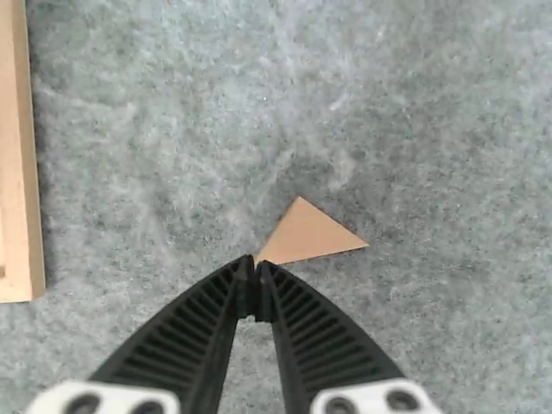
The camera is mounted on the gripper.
Does the camera see the tan triangle near <306, 235> from a shorter distance than the surface at <174, 357>? (yes/no) Answer: no
Depth-wise, which is further back, the surface at <320, 354> or the surface at <421, 15>? Tell me briefly. Answer: That's the surface at <421, 15>.
Tell me the distance from the viewpoint to the surface at <397, 220>. I need it in meters. A rough figure will do. Tell me briefly. Answer: Somewhere near 0.16 m.
What's the z-distance of the surface at <70, 124> from the camera in meters? A rough figure will do. Tell me briefly. Answer: I'd say 0.16 m.
How far is the surface at <145, 261> from where the picture was taken in meters? A rough figure will do. Tell me briefly. Answer: Depth: 0.16 m.
Looking at this photo, what's the depth of the surface at <84, 310> in meters? A rough figure will do. Tell me briefly. Answer: I'd estimate 0.16 m.
